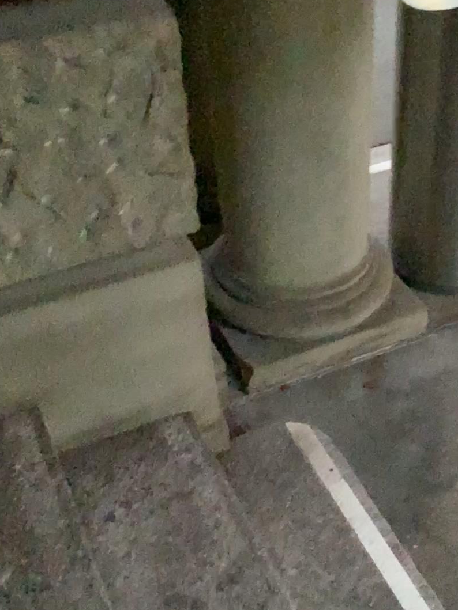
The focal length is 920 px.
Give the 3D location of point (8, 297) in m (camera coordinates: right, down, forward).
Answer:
(-0.41, -0.01, 1.74)

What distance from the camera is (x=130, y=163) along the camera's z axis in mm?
1634

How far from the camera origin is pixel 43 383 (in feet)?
6.13

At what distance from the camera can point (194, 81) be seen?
237cm

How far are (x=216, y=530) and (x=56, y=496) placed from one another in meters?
0.32

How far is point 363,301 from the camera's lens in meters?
2.58

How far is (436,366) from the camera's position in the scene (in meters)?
2.57

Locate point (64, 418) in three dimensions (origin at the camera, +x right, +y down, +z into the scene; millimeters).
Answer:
(-339, 236, 1932)

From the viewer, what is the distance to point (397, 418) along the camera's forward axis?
2428 millimetres

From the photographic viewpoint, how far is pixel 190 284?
6.16 feet

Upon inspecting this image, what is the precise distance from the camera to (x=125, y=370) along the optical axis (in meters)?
1.93

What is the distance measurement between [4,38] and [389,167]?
140 cm

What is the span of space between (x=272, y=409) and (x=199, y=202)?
23.1 inches

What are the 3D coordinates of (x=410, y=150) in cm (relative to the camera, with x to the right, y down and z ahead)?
(50, -43, 252)

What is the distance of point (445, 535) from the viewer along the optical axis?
214 cm
